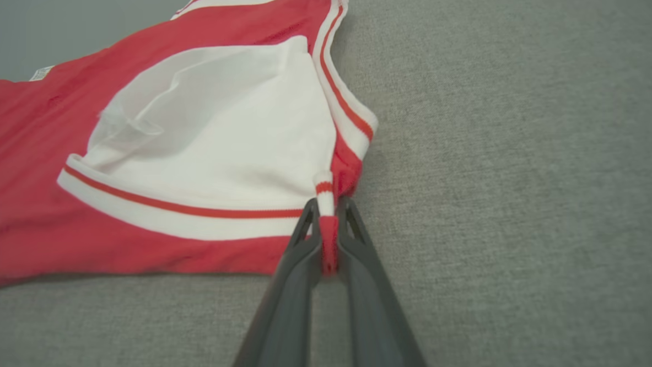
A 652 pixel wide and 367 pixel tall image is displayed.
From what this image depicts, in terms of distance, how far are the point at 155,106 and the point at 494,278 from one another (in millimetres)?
172

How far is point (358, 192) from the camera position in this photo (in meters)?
0.116

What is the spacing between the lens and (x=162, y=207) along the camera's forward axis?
126 mm

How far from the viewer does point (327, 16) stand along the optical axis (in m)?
0.189

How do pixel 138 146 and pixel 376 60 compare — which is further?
pixel 376 60

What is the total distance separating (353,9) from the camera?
211mm

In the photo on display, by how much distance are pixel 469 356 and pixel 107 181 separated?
173 mm

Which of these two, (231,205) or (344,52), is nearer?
(231,205)

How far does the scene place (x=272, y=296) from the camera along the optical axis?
6.5 cm

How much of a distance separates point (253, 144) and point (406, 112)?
3.01 inches

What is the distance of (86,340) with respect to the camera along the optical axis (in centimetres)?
10.9

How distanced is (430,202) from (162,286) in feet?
0.384

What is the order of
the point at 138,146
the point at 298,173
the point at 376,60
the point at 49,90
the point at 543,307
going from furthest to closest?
the point at 49,90 > the point at 376,60 > the point at 138,146 > the point at 298,173 > the point at 543,307

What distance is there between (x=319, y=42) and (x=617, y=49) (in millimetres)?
156

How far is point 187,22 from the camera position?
8.84 inches

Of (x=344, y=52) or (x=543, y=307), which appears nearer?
(x=543, y=307)

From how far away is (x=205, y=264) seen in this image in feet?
0.366

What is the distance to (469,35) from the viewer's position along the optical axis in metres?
0.159

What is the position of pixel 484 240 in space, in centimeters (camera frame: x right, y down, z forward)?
(5.5, 2.0, 9.5)

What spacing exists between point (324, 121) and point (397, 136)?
3.5cm

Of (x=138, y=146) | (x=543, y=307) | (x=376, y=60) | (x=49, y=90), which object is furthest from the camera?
(x=49, y=90)

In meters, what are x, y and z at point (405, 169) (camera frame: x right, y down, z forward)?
(0.034, -0.006, 0.117)

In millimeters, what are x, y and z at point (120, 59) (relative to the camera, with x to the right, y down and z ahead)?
(-171, -103, 216)
